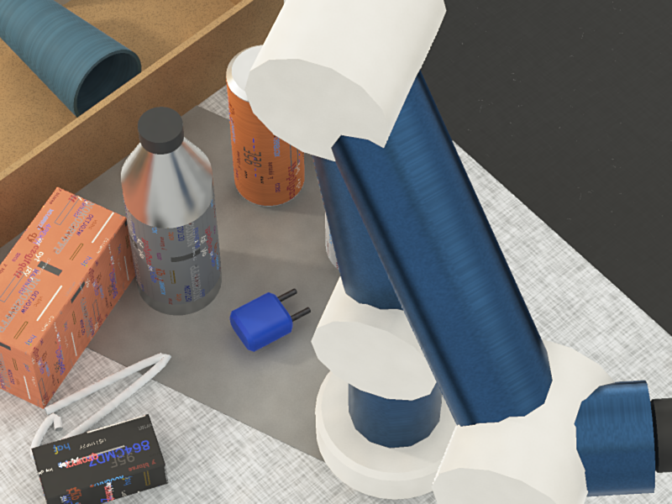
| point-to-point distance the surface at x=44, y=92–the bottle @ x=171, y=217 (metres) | 0.27 |
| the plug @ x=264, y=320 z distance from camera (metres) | 1.55 |
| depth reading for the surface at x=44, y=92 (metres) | 1.69 |
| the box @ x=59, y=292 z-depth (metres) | 1.50 |
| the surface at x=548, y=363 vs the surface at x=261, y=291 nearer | surface at x=548, y=363 |
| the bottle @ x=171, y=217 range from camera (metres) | 1.48 |
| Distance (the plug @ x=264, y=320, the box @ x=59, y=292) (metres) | 0.15 |
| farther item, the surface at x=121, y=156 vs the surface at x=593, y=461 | surface at x=121, y=156 |
